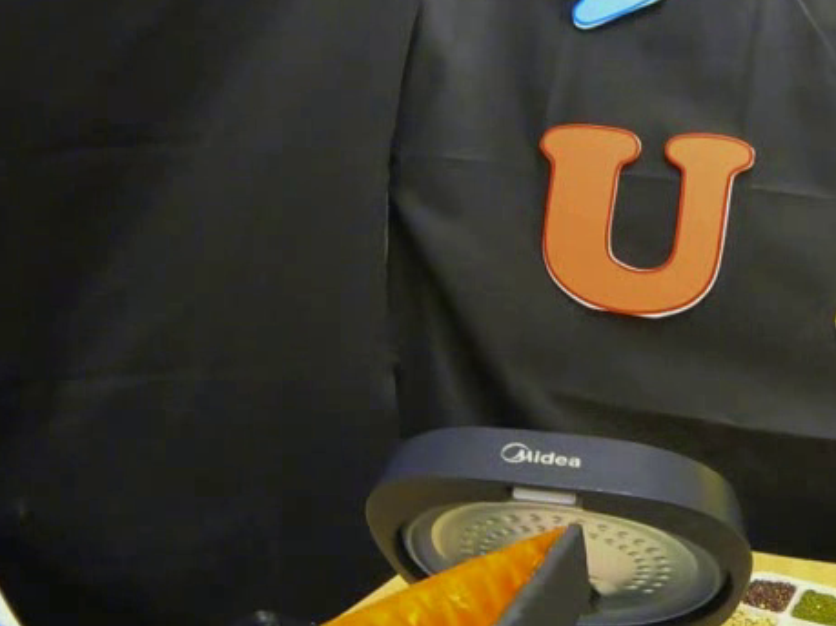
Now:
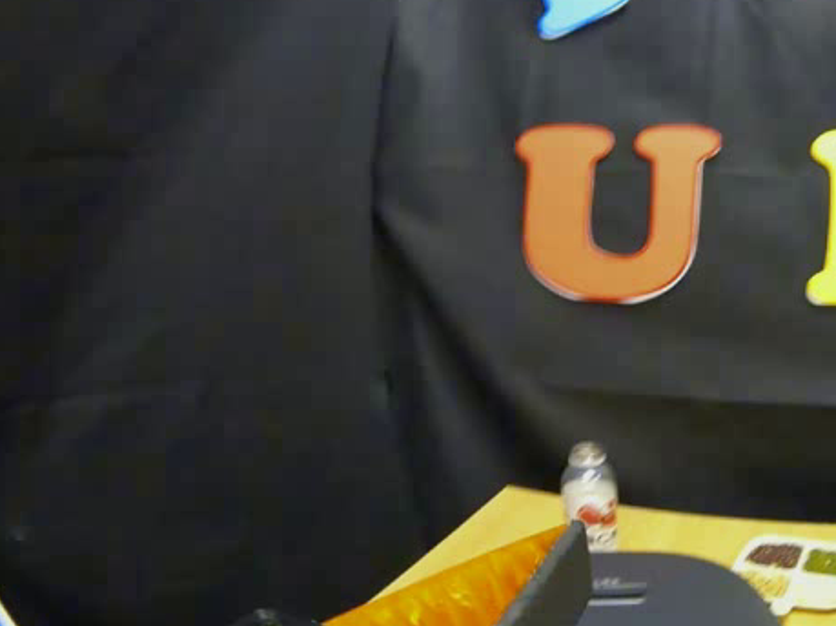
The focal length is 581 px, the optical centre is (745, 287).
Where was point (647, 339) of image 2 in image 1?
[663, 356]
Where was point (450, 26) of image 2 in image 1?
[480, 11]
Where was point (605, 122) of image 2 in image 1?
[634, 126]
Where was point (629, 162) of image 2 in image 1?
[657, 170]
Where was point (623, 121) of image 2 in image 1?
[654, 125]
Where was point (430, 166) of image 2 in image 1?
[451, 159]
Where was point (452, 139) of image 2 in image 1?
[475, 130]
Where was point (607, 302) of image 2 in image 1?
[624, 316]
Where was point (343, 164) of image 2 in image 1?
[360, 155]
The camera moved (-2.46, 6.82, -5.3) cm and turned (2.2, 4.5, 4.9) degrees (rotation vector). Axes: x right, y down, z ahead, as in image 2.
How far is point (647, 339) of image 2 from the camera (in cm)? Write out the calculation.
Same point in image 1: (663, 356)
Lens distortion: too large to triangulate
Depth ≈ 84.7 cm
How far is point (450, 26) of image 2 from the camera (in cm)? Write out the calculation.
Same point in image 1: (480, 11)
Lens distortion: too large to triangulate
Depth ≈ 80.5 cm
